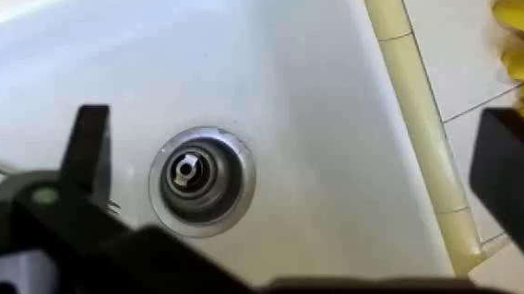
Operator: Can the hand, opened 4.7 centimeters, get around the drain plug?
Robot: nope
Operator: Give me the depth of the drain plug. Report lengths in cm. Tell me briefly.
Robot: Along the camera's viewing axis, the drain plug is 68.5 centimeters out.
